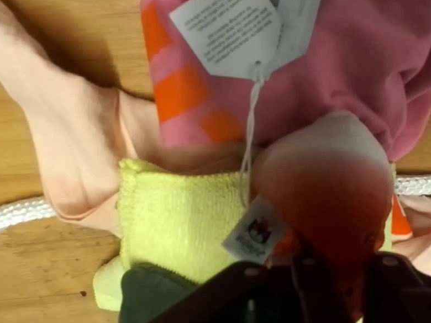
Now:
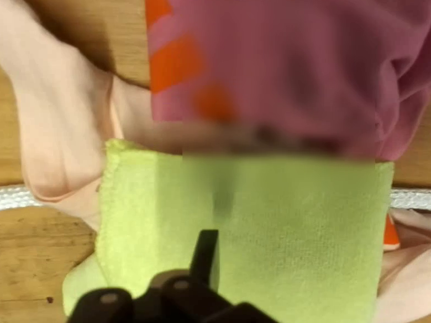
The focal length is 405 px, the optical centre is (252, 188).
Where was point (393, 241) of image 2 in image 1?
[405, 231]
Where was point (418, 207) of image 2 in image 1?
[430, 193]
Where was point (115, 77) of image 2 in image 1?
[120, 93]
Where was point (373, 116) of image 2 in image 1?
[380, 124]
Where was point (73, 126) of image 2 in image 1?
[87, 148]
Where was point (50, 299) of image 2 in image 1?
[83, 293]
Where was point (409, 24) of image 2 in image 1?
[414, 35]
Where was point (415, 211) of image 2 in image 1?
[428, 196]
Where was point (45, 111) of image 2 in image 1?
[58, 134]
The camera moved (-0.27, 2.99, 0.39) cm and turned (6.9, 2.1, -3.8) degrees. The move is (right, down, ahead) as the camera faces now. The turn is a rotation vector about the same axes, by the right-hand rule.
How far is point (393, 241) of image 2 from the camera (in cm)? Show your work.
In image 1: (405, 231)
Lens distortion: small
Corrected for the turn = (405, 231) rotated by (-6.9, -2.1, 3.8) degrees = (387, 290)
Disparity in y = 290 − 241 = 49 px
Pixels from centre = 290 − 188 = 102 px
Depth = (focal length × move down − pixels from centre × move ahead) / disparity = (405 × 2.99 − 102 × 0.39) / 49 = (1210.95 − 39.78) / 49 = 1171.17 / 49 = 23.9 cm
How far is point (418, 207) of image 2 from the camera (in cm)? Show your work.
In image 1: (430, 193)
Lens distortion: small
Corrected for the turn = (430, 193) rotated by (-6.9, -2.1, 3.8) degrees = (412, 253)
Disparity in y = 253 − 207 = 46 px
Pixels from centre = 253 − 188 = 65 px
Depth = (focal length × move down − pixels from centre × move ahead) / disparity = (405 × 2.99 − 65 × 0.39) / 46 = (1210.95 − 25.35) / 46 = 1185.6 / 46 = 25.8 cm
